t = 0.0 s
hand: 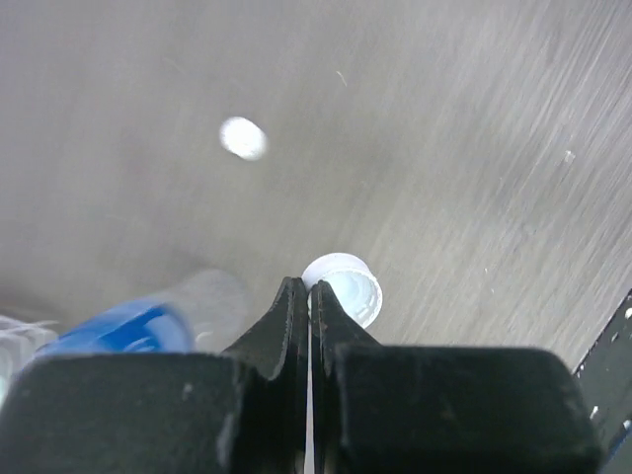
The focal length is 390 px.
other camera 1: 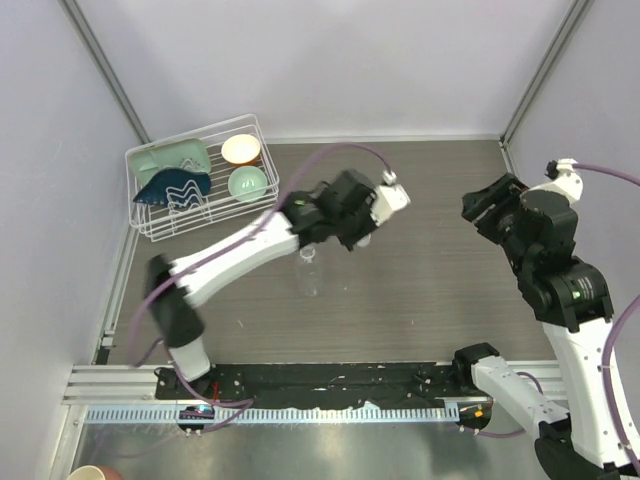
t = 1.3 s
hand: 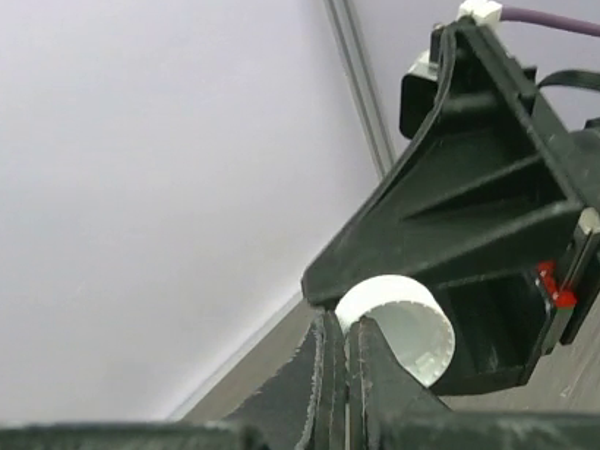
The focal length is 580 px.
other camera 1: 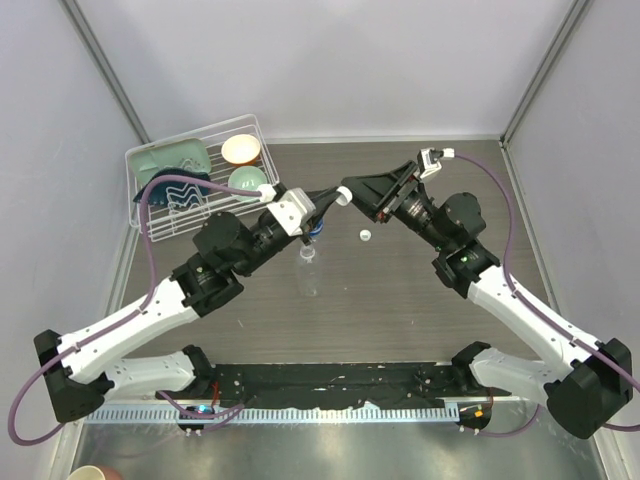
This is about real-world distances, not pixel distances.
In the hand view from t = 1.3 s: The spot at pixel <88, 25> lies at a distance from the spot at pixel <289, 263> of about 42.1 cm.
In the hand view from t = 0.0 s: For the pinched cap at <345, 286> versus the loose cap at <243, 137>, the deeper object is the loose cap.
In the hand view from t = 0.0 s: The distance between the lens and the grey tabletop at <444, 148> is 32.0 cm.
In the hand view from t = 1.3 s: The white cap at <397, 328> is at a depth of 14.6 cm.
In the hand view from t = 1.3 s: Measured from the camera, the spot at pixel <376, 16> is 82.3 cm away.
